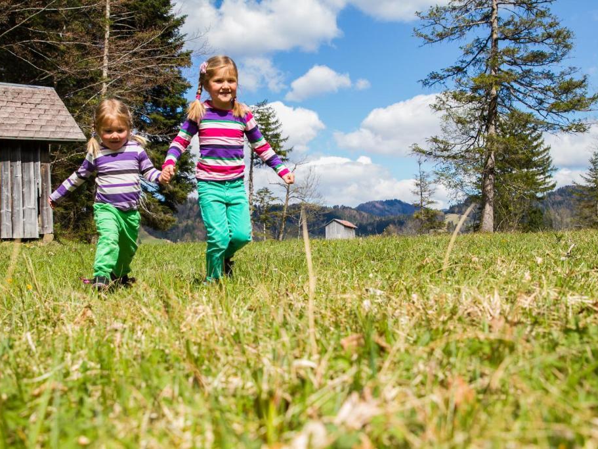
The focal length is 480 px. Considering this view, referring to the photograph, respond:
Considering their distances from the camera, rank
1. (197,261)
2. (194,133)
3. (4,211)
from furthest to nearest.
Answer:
(4,211)
(197,261)
(194,133)

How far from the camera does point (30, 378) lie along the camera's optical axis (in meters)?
1.72

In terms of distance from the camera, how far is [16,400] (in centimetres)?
151

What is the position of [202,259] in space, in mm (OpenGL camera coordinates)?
(-1458, -536, -7250)

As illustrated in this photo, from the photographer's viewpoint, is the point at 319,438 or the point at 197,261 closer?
the point at 319,438

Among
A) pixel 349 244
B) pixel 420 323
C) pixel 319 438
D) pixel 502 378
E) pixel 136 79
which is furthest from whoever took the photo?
pixel 136 79

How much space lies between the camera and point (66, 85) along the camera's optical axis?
24.6 meters

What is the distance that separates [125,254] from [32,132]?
42.6 feet

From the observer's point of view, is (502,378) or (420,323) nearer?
(502,378)

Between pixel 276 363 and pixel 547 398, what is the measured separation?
81 centimetres

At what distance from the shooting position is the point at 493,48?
24117 millimetres

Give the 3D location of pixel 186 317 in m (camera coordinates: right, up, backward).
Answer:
(-0.56, -0.46, -2.39)

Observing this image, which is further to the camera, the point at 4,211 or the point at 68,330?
the point at 4,211

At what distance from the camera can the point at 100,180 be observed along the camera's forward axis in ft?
15.3

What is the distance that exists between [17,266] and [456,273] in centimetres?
556

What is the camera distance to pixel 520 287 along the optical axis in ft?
9.07

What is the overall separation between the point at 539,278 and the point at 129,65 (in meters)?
22.6

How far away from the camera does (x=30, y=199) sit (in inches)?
632

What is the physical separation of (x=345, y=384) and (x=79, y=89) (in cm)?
2665

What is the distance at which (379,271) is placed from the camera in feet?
13.7

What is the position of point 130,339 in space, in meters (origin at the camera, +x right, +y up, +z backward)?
(-0.75, -0.51, -2.12)

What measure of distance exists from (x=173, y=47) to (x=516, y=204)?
116ft

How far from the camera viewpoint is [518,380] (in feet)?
4.46
